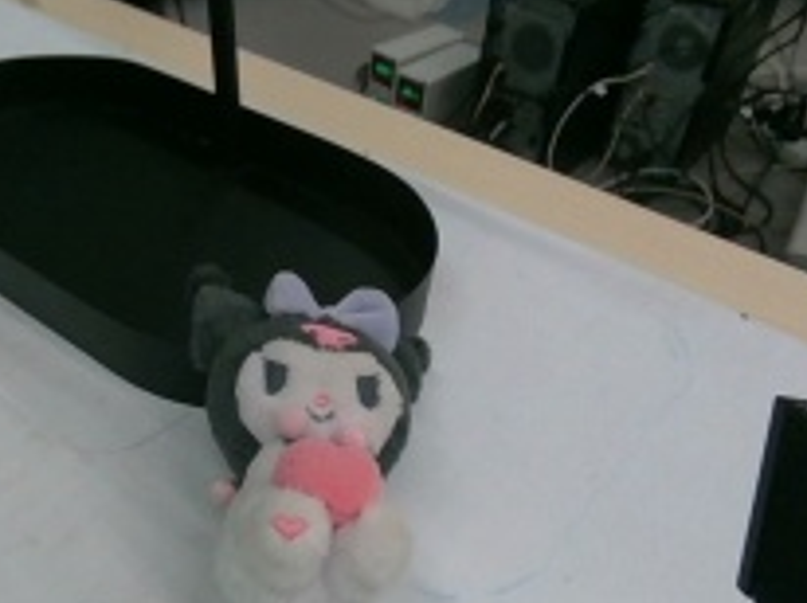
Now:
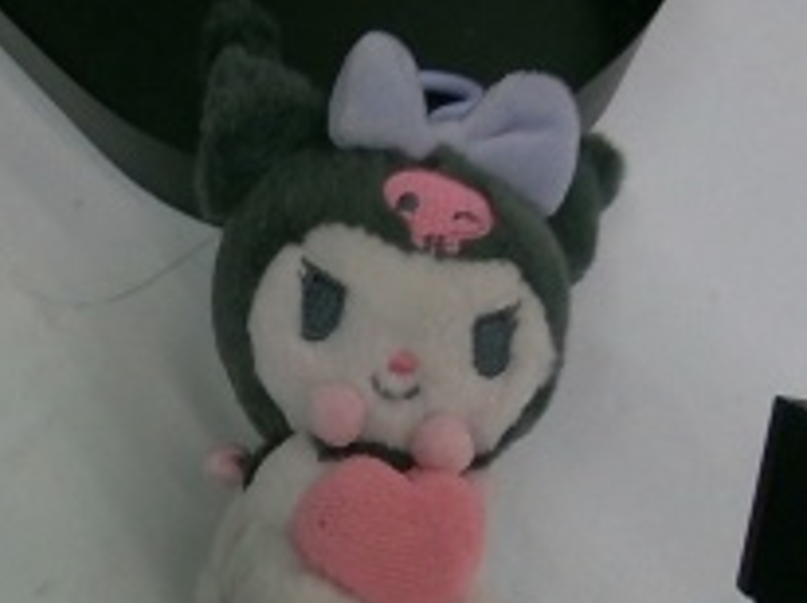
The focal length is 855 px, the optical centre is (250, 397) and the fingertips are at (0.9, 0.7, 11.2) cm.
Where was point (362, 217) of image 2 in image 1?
[291, 334]
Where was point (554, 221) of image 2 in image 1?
[394, 355]
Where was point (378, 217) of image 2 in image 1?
[300, 335]
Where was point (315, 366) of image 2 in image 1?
[274, 405]
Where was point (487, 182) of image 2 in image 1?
[353, 330]
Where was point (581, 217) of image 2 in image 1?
[409, 362]
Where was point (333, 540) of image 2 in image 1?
[298, 470]
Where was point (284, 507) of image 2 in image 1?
[267, 468]
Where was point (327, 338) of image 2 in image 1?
[279, 391]
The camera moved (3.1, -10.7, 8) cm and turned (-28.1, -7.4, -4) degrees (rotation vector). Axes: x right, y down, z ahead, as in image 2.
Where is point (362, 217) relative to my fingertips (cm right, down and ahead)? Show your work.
Match in image 1: (291, 334)
Lens distortion: small
With the camera's turn undone = (291, 334) rotated by (28.1, 7.4, 4) degrees = (445, -141)
Parallax in y = -141 - 217 = -358 px
Pixels from centre = -141 - 397 = -538 px
Depth = (focal length × move down - pixels from centre × move ahead) / parallax = (855 × (-10.7) - (-538) × 8) / (-358) = (-9148.5 - (-4304)) / (-358) = -4844.5 / (-358) = 13.5 cm
Right of the camera = (x - centre x) × depth / focal length = (362 - 250) × 13.5 / 855 = 1.8 cm
Down from the camera = (y - centre y) × depth / focal length = (217 - 397) × 13.5 / 855 = -2.8 cm
Offset = (right, down, depth) - fingertips = (1.8, -2.8, 13.5) - (0.9, 0.7, 11.2) = (0.9, -3.5, 2.3) cm
Between the fingers? no
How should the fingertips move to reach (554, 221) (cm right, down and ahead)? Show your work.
Match in image 1: (394, 355)
Lens distortion: small
With the camera's turn undone = (394, 355) rotated by (28.1, 7.4, 4) degrees = (567, -108)
Parallax in y = -108 - 221 = -329 px
Pixels from centre = -108 - 397 = -505 px
Depth = (focal length × move down - pixels from centre × move ahead) / parallax = (855 × (-10.7) - (-505) × 8) / (-329) = (-9148.5 - (-4040)) / (-329) = -5108.5 / (-329) = 15.5 cm
Right of the camera = (x - centre x) × depth / focal length = (554 - 250) × 15.5 / 855 = 5.5 cm
Down from the camera = (y - centre y) × depth / focal length = (221 - 397) × 15.5 / 855 = -3.2 cm
Offset = (right, down, depth) - fingertips = (5.5, -3.2, 15.5) - (0.9, 0.7, 11.2) = (4.6, -3.9, 4.3) cm
Between the fingers? no
